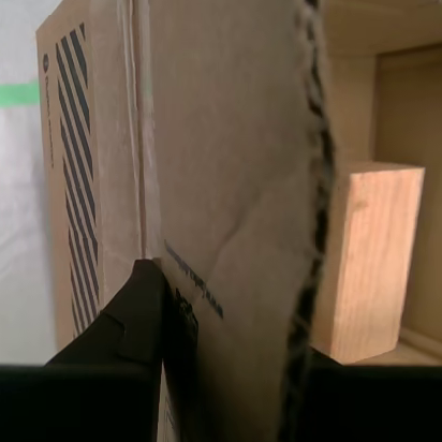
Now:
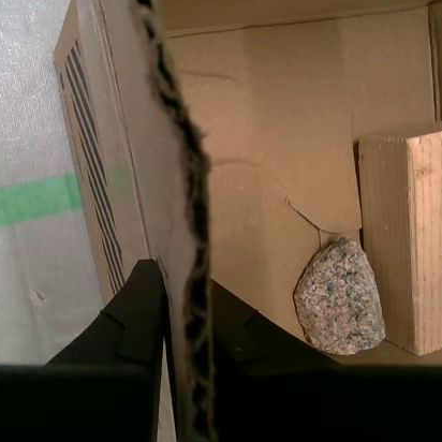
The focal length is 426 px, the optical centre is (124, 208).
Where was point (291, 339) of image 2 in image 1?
on the gripper
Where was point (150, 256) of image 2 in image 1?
on the gripper
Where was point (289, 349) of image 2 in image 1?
on the gripper
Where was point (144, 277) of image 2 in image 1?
on the gripper
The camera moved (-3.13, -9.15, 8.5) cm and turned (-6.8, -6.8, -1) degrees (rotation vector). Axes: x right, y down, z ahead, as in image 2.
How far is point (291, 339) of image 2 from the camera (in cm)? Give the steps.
Match in image 1: it moves with the camera, so can't triangulate
Depth by eye ~ 6.5 cm
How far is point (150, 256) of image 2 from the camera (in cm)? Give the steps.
Match in image 1: it moves with the camera, so can't triangulate
Depth by eye ~ 10.3 cm
